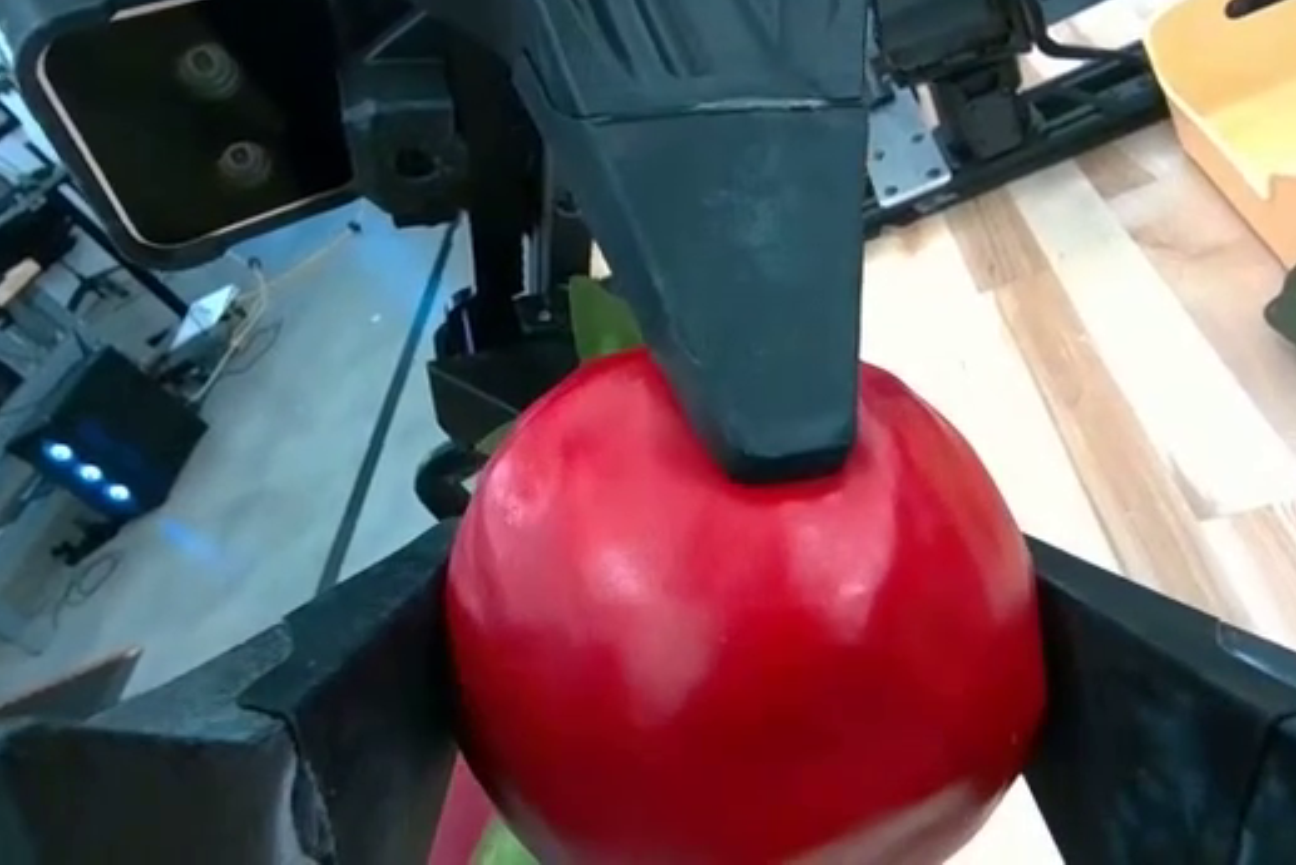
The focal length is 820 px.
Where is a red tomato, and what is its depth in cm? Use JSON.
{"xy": [750, 653], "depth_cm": 6.7}
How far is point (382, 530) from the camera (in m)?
2.139
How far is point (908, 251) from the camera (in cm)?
54.7
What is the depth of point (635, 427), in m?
0.078
